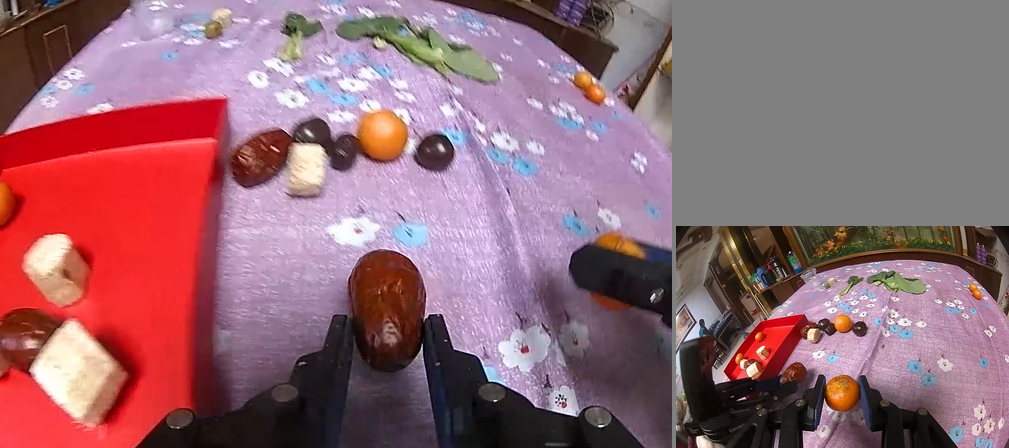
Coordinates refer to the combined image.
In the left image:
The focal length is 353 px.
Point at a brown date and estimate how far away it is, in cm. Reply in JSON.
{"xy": [386, 309], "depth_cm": 11.3}
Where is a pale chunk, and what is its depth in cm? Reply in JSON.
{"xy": [306, 169], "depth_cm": 18.6}
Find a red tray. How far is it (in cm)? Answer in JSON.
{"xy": [148, 214], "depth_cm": 16.9}
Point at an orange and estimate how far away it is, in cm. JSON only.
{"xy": [382, 134], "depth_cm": 22.1}
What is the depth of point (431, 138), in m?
0.236
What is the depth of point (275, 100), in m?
0.264
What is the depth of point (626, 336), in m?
0.181
